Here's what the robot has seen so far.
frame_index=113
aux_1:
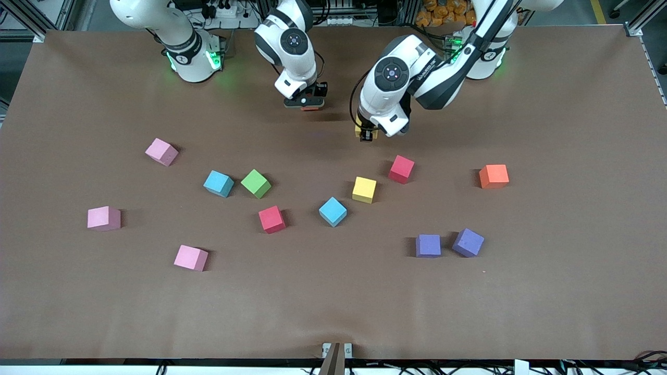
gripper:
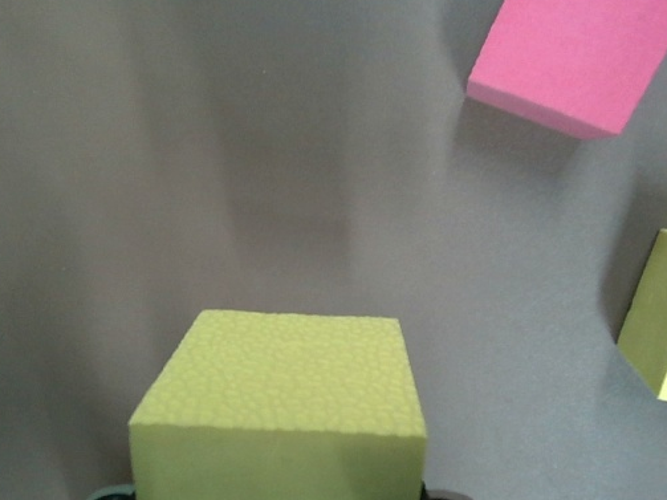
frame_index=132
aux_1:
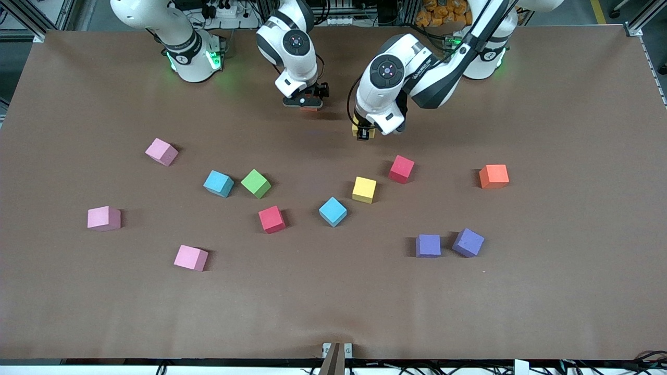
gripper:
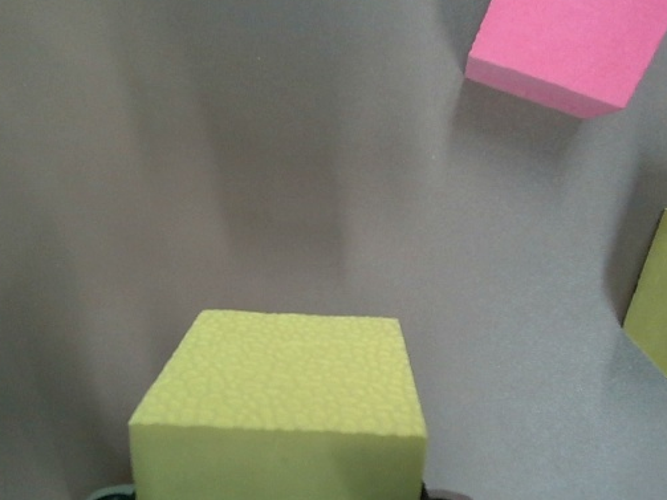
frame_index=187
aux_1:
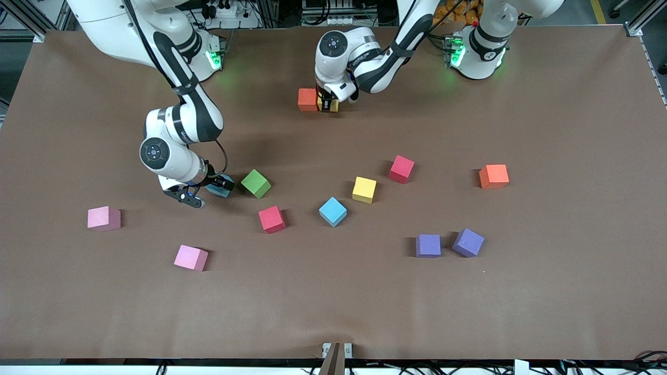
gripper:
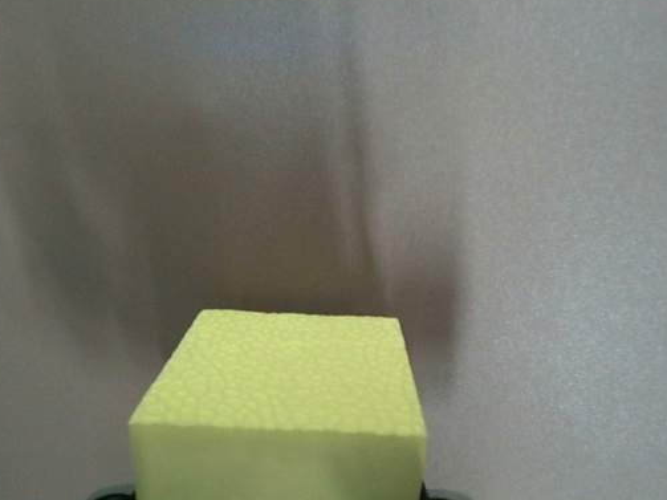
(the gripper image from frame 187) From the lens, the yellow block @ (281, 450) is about 10 cm away.
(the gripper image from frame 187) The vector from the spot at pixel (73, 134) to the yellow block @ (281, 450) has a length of 13 cm.
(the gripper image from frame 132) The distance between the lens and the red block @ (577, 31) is 19 cm.
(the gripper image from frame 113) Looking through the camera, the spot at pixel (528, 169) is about 26 cm away.
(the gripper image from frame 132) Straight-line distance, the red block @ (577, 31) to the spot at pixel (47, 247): 30 cm.
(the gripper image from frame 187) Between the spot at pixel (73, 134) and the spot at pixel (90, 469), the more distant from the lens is the spot at pixel (90, 469).
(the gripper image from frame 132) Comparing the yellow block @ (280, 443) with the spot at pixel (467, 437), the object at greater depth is the spot at pixel (467, 437).
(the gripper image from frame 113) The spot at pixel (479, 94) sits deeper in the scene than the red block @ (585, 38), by 5 cm.
